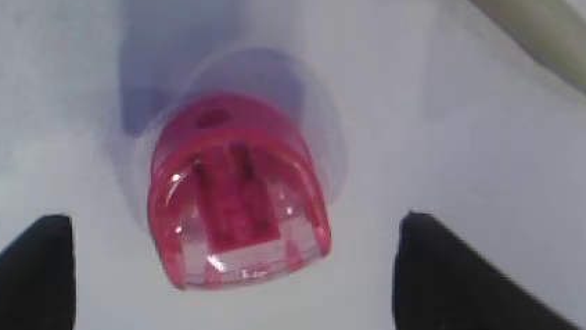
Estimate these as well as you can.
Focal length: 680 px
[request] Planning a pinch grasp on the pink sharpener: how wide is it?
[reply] 3.6 cm.
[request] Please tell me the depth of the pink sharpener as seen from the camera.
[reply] 13.7 cm.
